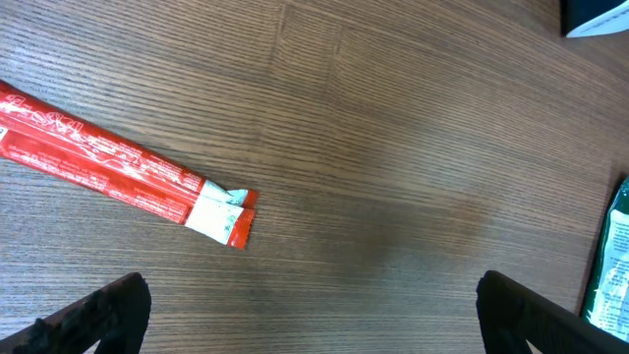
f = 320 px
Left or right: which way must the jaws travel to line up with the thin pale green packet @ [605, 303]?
Hmm, right.

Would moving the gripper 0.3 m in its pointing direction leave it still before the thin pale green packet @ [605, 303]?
No.

